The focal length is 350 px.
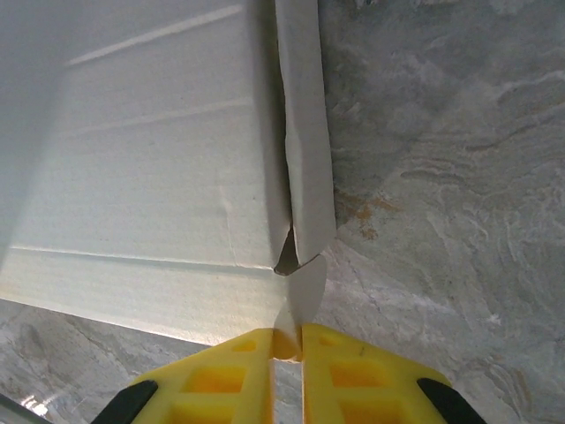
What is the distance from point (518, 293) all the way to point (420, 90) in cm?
6.5

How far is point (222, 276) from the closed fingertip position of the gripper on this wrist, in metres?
0.025

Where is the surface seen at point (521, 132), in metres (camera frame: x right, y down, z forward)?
(0.062, -0.021, 0.090)

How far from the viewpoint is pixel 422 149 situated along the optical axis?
101 mm

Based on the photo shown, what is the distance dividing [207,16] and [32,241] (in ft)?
0.363

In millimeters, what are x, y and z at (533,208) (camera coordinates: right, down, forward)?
(68, -1, 93)

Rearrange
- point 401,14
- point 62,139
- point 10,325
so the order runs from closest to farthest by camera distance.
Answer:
point 401,14, point 62,139, point 10,325

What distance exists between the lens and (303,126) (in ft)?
0.297

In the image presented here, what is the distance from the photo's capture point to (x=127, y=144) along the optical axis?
0.346ft

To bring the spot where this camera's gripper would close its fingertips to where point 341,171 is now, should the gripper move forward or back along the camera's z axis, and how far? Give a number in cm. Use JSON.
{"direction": "forward", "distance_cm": 2.1}

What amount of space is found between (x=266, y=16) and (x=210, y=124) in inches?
1.16

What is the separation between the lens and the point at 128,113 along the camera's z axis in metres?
0.104

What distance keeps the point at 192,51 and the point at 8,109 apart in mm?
99

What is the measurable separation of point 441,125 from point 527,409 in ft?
0.298

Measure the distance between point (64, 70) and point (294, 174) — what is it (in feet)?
0.304

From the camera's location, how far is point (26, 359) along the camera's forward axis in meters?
0.258

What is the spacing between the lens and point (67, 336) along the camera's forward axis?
222 mm

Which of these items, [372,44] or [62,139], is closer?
[372,44]

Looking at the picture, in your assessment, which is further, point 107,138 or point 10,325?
point 10,325

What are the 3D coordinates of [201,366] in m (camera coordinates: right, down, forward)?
(-0.017, 0.032, 0.071)

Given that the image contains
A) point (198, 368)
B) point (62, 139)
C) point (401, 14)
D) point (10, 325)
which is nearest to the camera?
point (198, 368)

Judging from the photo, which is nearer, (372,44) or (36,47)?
(372,44)

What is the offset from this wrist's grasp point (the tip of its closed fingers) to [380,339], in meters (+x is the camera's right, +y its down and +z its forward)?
(0.033, 0.010, 0.029)

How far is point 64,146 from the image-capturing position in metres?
0.120

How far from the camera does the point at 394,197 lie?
108mm

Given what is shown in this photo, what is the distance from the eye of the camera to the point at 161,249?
0.104 meters

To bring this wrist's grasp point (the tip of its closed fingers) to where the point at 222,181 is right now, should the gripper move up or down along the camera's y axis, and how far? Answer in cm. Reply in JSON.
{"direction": "up", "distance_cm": 4.3}
